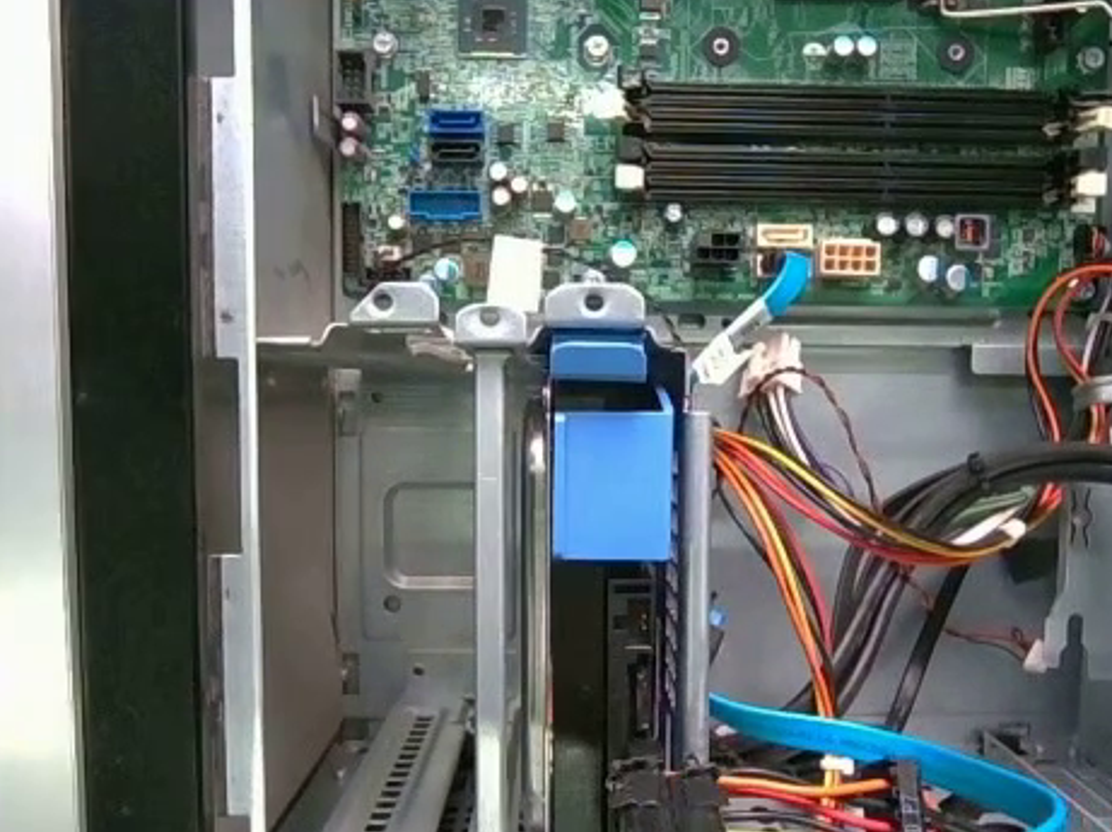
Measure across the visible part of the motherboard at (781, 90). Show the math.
Real span ≈ 23.9 cm
Endpoints: (336, 90), (1103, 90)
Apparent span = 1103 - 336 = 767 px
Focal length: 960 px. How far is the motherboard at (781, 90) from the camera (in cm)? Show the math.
Distance from the camera = focal length × real span / apparent span = 960 × 23.9 / 767 = 29.9 cm
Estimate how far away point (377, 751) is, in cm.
27.8
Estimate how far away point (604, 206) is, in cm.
30.2
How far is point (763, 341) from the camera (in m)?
0.31
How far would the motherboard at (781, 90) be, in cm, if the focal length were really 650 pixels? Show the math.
Distance from the camera = focal length × real span / apparent span = 650 × 23.9 / 767 = 20.3 cm
